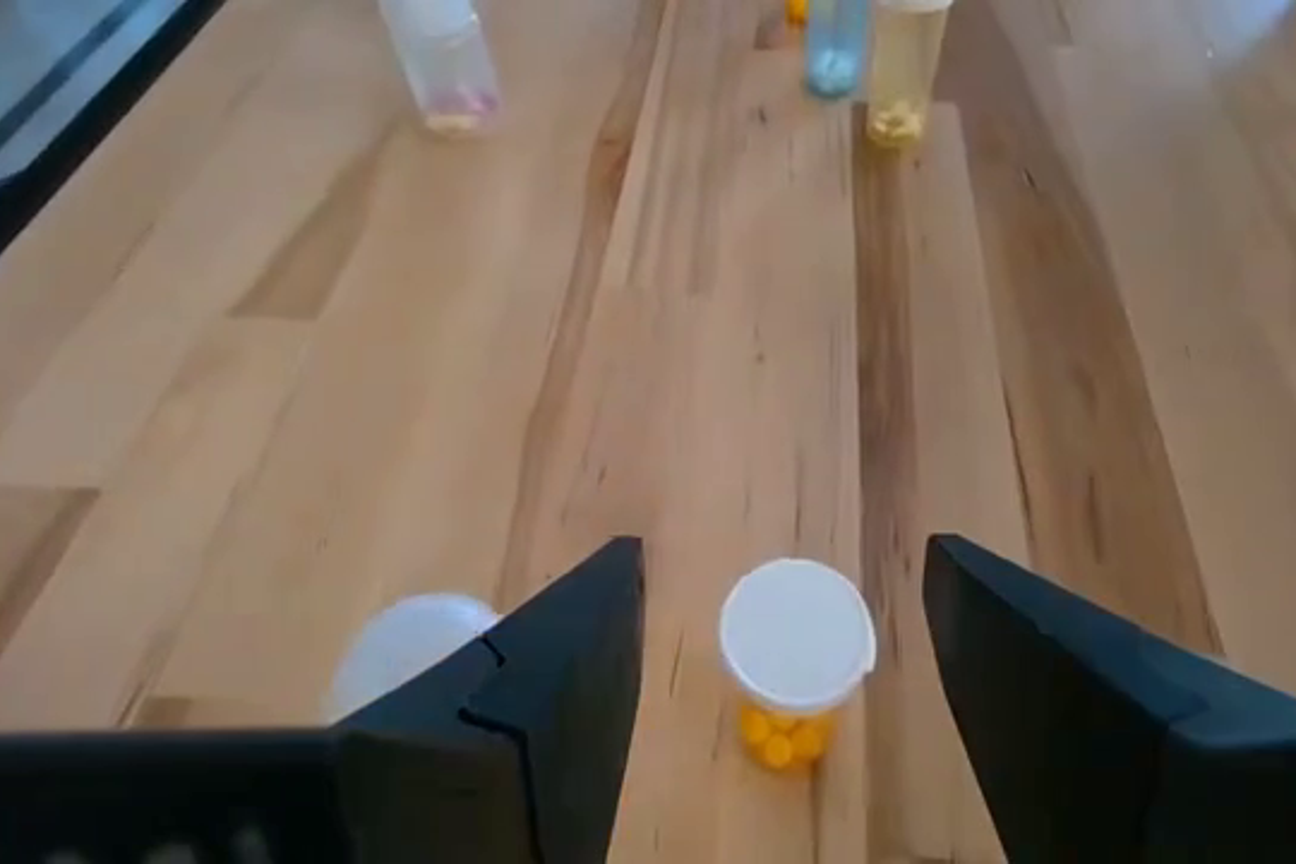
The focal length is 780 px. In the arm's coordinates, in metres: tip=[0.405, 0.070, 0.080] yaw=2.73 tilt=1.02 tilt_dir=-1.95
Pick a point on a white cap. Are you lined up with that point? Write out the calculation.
White cap: pixel (795, 625)
Going straight down, the gripper lands at: (794, 639)
Offset right in the picture ≈ 0.000 m
Offset up in the picture ≈ 0.002 m
Picture right, in the arm's axes = (cos(yaw), sin(yaw)) = (cos(2.73), sin(2.73)) = (-0.916, 0.400)
Picture up, in the arm's axes = (-sin(yaw), cos(yaw)) = (-0.400, -0.916)
Move = offset right × picture right + offset up × picture up = 0.000 × (-0.916, 0.400) + 0.002 × (-0.400, -0.916) = (-0.001, -0.002) m
Target = tip + move = (0.405, 0.070) + (-0.001, -0.002) = (0.404, 0.068) m
Distance to move = √((-0.001)² + (-0.002)²) = 0.002 m
Lined up (within 0.02 m)? 0.002 < 0.02, so yes
